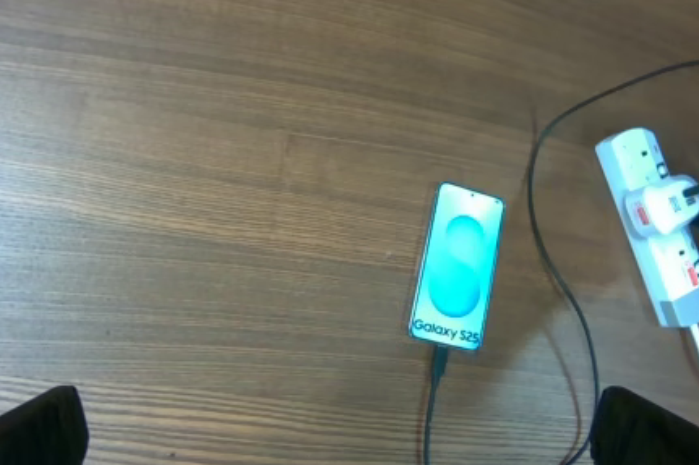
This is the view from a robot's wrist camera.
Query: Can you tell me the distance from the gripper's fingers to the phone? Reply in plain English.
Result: 0.401 meters in a straight line.
